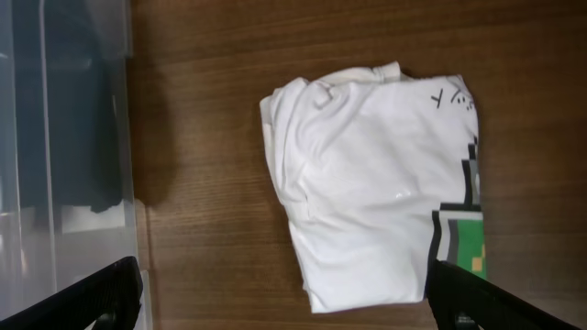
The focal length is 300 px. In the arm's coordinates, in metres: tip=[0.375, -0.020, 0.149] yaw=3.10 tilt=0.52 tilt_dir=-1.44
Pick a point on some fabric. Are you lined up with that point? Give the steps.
Fabric: at (370, 128)
Going straight down, the gripper lands at: (307, 225)
Offset right in the picture ≈ 0.046 m
Offset up in the picture ≈ 0.072 m
Picture right, in the arm's axes = (cos(yaw), sin(yaw)) = (cos(3.10), sin(3.10)) = (-0.999, 0.042)
Picture up, in the arm's axes = (-sin(yaw), cos(yaw)) = (-0.042, -0.999)
Move = offset right × picture right + offset up × picture up = 0.046 × (-0.999, 0.042) + 0.072 × (-0.042, -0.999) = (-0.049, -0.070) m
Goal = tip + move = (0.375, -0.020) + (-0.049, -0.070) = (0.326, -0.090) m
Distance to move = √((-0.049)² + (-0.070)²) = 0.085 m
Lined up (within 0.02 m)? 0.085 ≥ 0.02, so no
